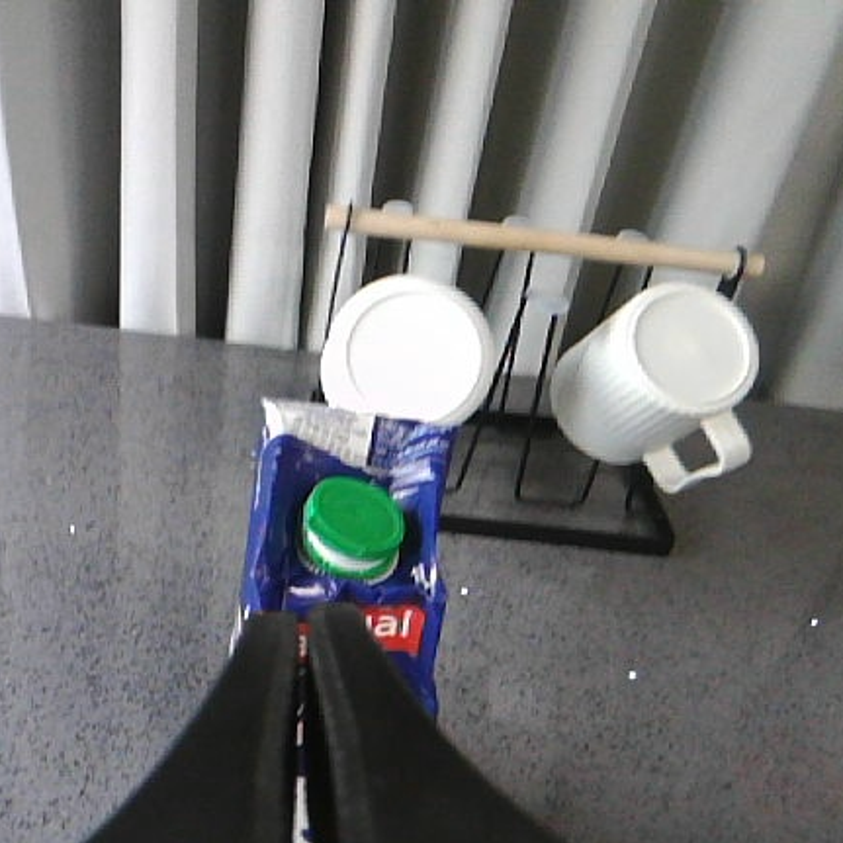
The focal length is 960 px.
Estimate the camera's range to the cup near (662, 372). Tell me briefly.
Somewhere near 49.1 centimeters.
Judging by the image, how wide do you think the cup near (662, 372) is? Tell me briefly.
Probably around 11.2 centimeters.
